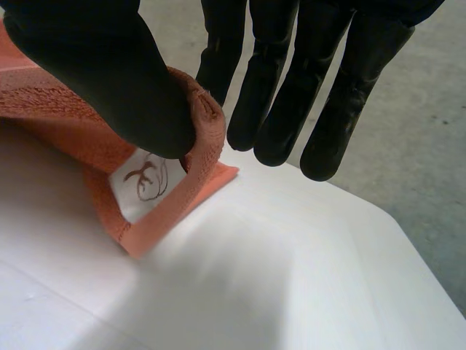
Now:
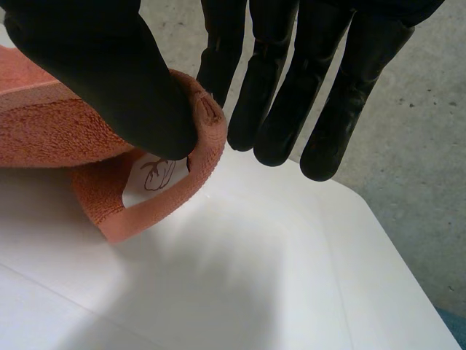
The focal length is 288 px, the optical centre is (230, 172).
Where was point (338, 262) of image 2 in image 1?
[375, 290]
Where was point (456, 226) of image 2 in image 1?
out of view
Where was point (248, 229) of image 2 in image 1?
[283, 254]
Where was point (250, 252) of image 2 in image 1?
[288, 279]
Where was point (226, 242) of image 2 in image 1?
[263, 268]
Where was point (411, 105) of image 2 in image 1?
[444, 122]
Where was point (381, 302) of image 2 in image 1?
[426, 336]
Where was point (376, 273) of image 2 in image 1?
[416, 302]
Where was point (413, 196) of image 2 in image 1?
[448, 216]
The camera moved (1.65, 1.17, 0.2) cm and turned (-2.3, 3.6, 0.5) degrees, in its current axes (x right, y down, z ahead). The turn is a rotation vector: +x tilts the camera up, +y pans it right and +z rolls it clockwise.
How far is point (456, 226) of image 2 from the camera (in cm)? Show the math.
Same point in image 1: out of view, so can't triangulate
Depth by eye ≈ 63.8 cm
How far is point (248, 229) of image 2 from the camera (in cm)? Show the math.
Same point in image 1: (283, 254)
Lens distortion: small
Without the rotation = (283, 254) rotated by (2.3, -3.6, -0.5) degrees = (265, 241)
Disparity in x = 265 - 248 = 17 px
Pixels from centre = 265 - 230 = 35 px
Depth = (focal length × move right - pixels from centre × move ahead) / disparity = (288 × 1.65 - 35 × 0.2) / 17 = (475.2 - 7) / 17 = 468.2 / 17 = 27.5 cm
